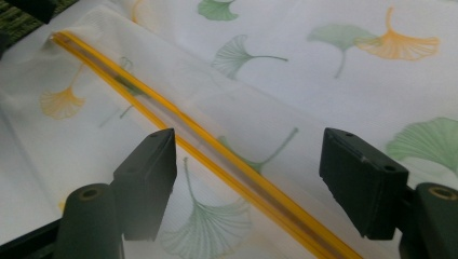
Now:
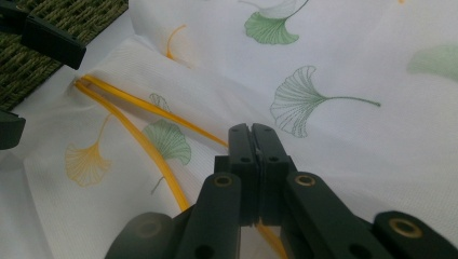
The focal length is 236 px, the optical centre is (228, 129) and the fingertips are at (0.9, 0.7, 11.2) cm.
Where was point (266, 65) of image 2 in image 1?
[211, 34]
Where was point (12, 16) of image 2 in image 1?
out of view
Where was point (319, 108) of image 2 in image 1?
[247, 63]
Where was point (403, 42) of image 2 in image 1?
[307, 21]
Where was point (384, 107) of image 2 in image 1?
[289, 62]
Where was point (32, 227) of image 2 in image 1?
[19, 154]
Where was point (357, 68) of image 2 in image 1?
[275, 37]
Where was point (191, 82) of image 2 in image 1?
[152, 44]
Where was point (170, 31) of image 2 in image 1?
[135, 0]
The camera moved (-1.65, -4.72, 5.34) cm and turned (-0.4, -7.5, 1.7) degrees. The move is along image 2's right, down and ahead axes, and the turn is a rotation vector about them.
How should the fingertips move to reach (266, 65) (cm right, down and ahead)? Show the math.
Same point in image 1: (211, 34)
Lens distortion: small
Corrected for the turn = (211, 34) rotated by (0.4, 7.5, -1.7) degrees = (239, 32)
Disparity in y = 32 - 65 = -33 px
Pixels from centre = 32 - 129 = -97 px
Depth = (focal length * move down - pixels from centre * move ahead) / disparity = (236 * (-4.72) - (-97) * 5.34) / (-33) = (-1113.92 - (-517.98)) / (-33) = -595.94 / (-33) = 18.1 cm
Right of the camera = (x - centre x) * depth / focal length = (266 - 228) * 18.1 / 236 = 2.9 cm
Down from the camera = (y - centre y) * depth / focal length = (65 - 129) * 18.1 / 236 = -4.9 cm
Offset = (right, down, depth) - fingertips = (2.9, -4.9, 18.1) - (0.9, 0.7, 11.2) = (2.0, -5.6, 6.9) cm
Between the fingers? no
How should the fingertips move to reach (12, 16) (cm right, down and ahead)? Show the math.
Same point in image 1: out of view, so can't triangulate
Depth by eye ~ 16.2 cm
Right of the camera ~ -15.0 cm
Down from the camera ~ -7.8 cm
Offset = (right, down, depth) - fingertips = (-15.0, -7.8, 16.2) - (0.9, 0.7, 11.2) = (-15.9, -8.5, 5.0) cm
Between the fingers? no
